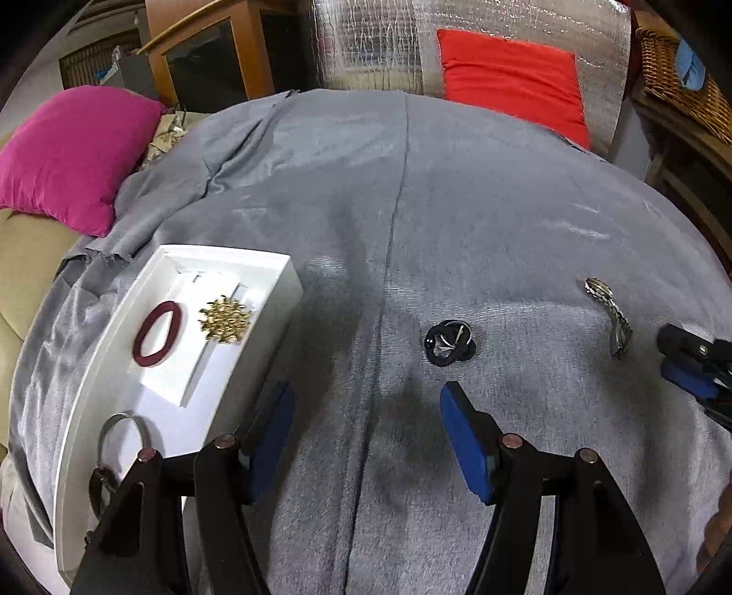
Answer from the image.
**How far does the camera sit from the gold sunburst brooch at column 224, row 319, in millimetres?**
about 175 millimetres

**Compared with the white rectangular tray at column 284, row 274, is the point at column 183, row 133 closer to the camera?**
no

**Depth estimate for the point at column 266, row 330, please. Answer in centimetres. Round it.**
about 15 centimetres

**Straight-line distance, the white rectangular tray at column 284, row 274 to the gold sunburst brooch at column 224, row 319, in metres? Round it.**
about 0.06 metres

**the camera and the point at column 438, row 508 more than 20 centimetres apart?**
no

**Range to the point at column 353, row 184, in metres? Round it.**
about 0.31 metres

